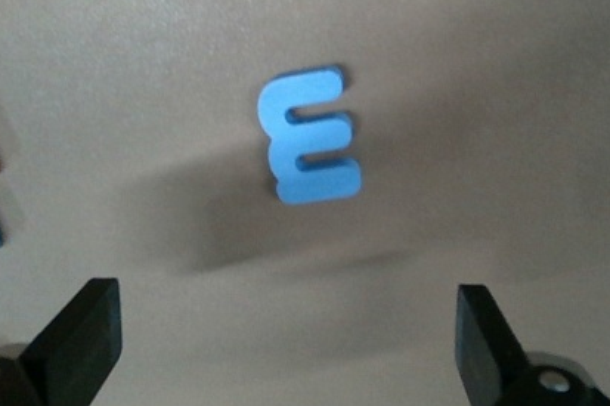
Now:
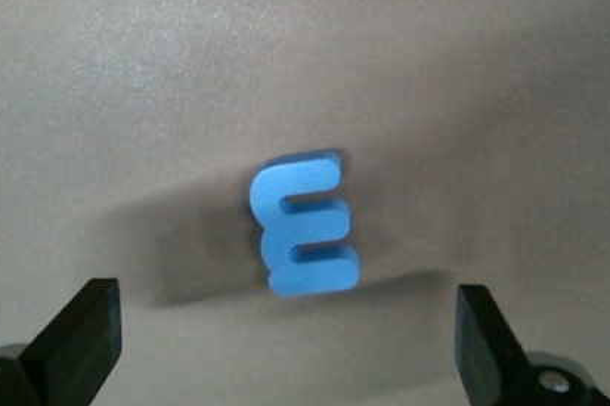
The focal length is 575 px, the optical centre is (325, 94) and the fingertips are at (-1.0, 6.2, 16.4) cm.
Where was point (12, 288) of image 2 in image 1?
[37, 206]
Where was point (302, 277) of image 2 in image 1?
[308, 184]
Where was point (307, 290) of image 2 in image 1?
[314, 197]
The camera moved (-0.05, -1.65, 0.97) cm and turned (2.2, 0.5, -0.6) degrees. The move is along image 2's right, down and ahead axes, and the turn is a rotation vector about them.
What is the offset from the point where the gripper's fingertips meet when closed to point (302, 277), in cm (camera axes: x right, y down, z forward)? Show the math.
Same point in image 1: (308, 184)
Lens distortion: small
With the camera's turn undone = (308, 184) rotated by (-2.2, -0.5, 0.6) degrees = (302, 207)
Shift in y = 207 - 277 = -70 px
Pixels from centre = 207 - 94 = 113 px
Depth = (focal length * move down - pixels from centre * move ahead) / shift = (575 * (-1.65) - 113 * 0.97) / (-70) = (-948.75 - 109.61) / (-70) = -1058.36 / (-70) = 15.1 cm
Right of the camera = (x - centre x) * depth / focal length = (302 - 325) * 15.1 / 575 = -0.6 cm
Down from the camera = (y - centre y) * depth / focal length = (277 - 94) * 15.1 / 575 = 4.8 cm
From the fingertips = (right, down, depth) - fingertips = (-0.6, 4.8, 15.1) - (-1.0, 6.2, 16.4) = (0.4, -1.4, -1.3) cm
Is that point where the fingertips would close? maybe
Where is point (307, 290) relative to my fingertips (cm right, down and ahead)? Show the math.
Same point in image 1: (314, 197)
Lens distortion: small
With the camera's turn undone = (314, 197) rotated by (-2.2, -0.5, 0.6) degrees = (308, 220)
Shift in y = 220 - 290 = -70 px
Pixels from centre = 220 - 94 = 126 px
Depth = (focal length * move down - pixels from centre * move ahead) / shift = (575 * (-1.65) - 126 * 0.97) / (-70) = (-948.75 - 122.22) / (-70) = -1070.97 / (-70) = 15.3 cm
Right of the camera = (x - centre x) * depth / focal length = (307 - 325) * 15.3 / 575 = -0.5 cm
Down from the camera = (y - centre y) * depth / focal length = (290 - 94) * 15.3 / 575 = 5.2 cm
From the fingertips = (right, down, depth) - fingertips = (-0.5, 5.2, 15.3) - (-1.0, 6.2, 16.4) = (0.5, -1.0, -1.1) cm
Is that point where the fingertips would close? maybe
